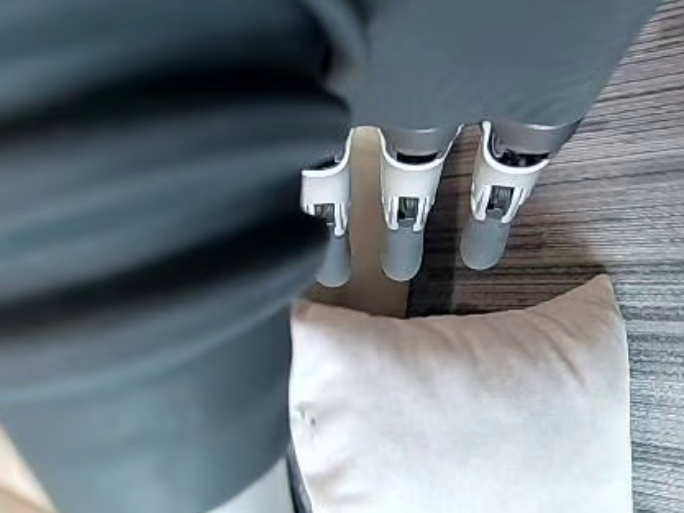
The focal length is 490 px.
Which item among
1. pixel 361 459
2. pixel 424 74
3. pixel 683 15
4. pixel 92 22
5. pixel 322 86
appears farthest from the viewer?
pixel 683 15

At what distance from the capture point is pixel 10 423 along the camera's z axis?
0.057m

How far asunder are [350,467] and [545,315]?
0.248 metres

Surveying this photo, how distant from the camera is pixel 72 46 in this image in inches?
1.70

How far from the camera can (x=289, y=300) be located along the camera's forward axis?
66 millimetres

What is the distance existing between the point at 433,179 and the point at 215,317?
11.7 centimetres

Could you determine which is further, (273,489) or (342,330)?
(342,330)

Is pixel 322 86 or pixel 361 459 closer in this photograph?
pixel 322 86

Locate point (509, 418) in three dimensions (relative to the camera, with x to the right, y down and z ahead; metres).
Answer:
(0.129, 0.125, 0.364)

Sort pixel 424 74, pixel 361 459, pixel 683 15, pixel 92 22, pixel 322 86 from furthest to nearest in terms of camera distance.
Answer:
pixel 683 15
pixel 361 459
pixel 424 74
pixel 322 86
pixel 92 22

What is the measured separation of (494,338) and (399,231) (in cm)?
26.6

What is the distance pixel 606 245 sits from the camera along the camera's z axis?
20.43 inches

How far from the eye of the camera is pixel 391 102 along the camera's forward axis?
9.5 cm

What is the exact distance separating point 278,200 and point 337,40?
2.0cm

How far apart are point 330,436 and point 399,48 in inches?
11.68

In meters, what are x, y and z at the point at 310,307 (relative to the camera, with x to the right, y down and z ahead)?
(-0.025, 0.042, 0.402)

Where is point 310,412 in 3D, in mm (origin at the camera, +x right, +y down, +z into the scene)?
(-22, 108, 335)

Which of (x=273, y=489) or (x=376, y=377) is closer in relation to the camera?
(x=273, y=489)

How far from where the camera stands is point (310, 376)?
0.342m

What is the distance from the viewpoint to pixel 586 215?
1.745 ft

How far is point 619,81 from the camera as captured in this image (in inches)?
20.42

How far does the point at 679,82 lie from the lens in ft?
1.596

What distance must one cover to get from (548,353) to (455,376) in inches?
4.20
